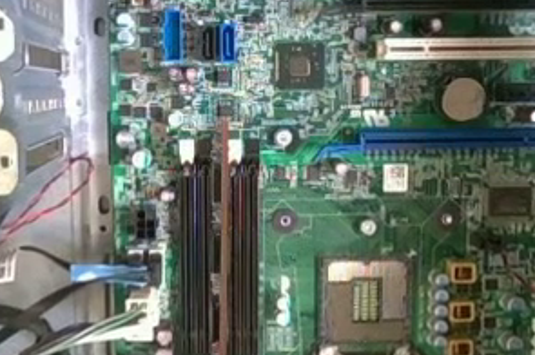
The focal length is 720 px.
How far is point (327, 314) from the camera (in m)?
0.34
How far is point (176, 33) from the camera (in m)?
0.33
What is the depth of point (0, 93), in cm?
18.8
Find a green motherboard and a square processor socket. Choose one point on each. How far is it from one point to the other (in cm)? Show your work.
Green motherboard: pixel (412, 115), depth ≈ 33.1 cm
Square processor socket: pixel (365, 294), depth ≈ 33.8 cm
Offset in the image plane ≈ 8.7 cm
Depth offset = 33.8 − 33.1 = 0.7 cm
Distance = √(offset in the image plane² + depth offset²) = √(8.7² + 0.7²) = 8.7 cm
